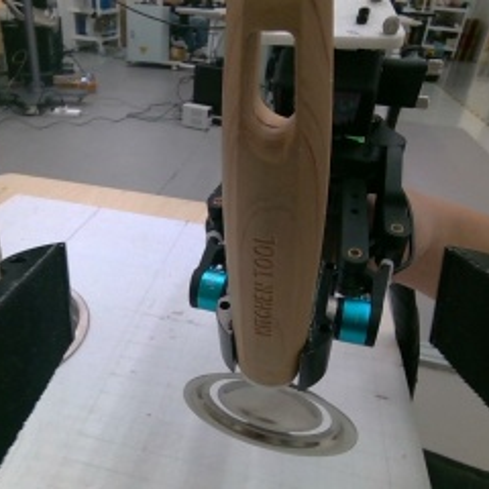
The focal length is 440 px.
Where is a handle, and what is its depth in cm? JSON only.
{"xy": [276, 147], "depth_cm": 9.6}
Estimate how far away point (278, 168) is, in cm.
9.8
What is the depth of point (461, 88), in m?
4.880
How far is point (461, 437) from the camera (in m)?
0.996
